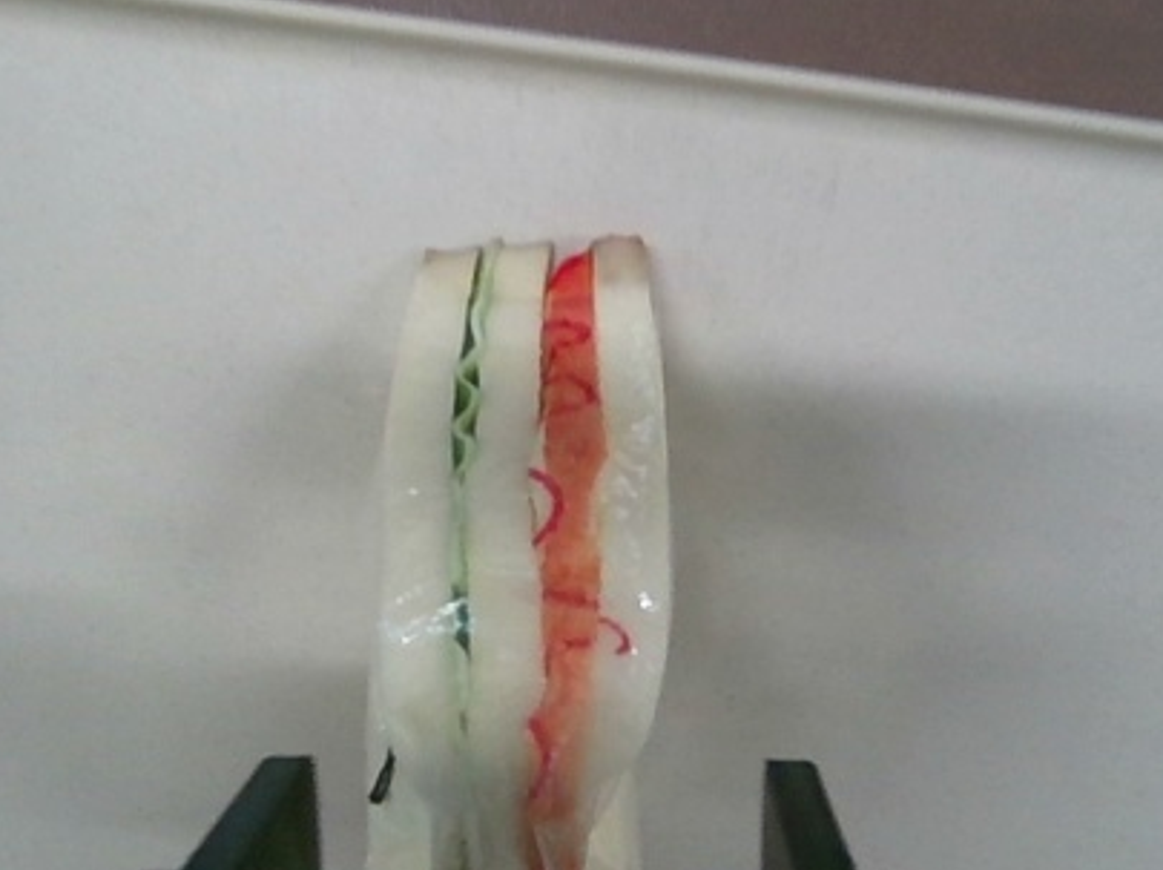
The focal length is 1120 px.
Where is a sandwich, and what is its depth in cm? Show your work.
Pixel: (524, 633)
Endpoints: (372, 670), (662, 684)
Size in the image = sqrt((662 - 372)^2 + (684 - 670)^2) = 290 px
Physical size ≈ 4.5 cm
Depth = focal length * physical size / size in the image = 1120 * 4.5 / 290 = 17.4 cm
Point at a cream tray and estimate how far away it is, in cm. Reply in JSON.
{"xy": [15, 314], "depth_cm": 22.5}
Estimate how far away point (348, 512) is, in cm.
23.8
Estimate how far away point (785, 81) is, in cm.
22.0
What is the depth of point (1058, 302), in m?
0.235
